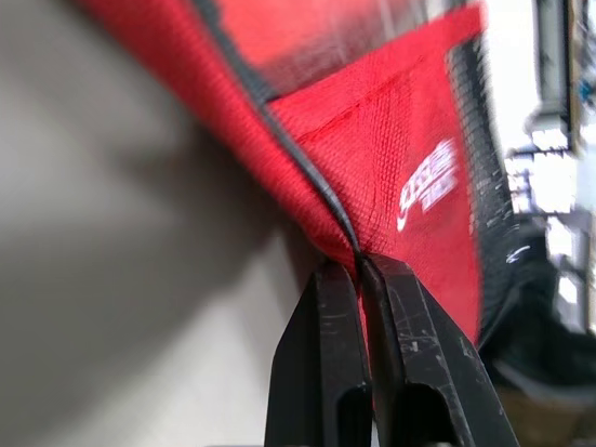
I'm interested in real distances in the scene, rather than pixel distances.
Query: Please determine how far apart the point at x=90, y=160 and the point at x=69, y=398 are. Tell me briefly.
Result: Roughly 1.8 inches in a straight line.
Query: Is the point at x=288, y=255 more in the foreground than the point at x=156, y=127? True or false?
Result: false
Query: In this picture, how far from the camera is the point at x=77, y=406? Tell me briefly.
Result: About 3.3 inches.
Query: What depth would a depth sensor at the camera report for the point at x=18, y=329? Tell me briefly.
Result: 3.1 inches, roughly.
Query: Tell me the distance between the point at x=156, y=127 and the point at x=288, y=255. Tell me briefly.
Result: Best guess: 2.0 inches.
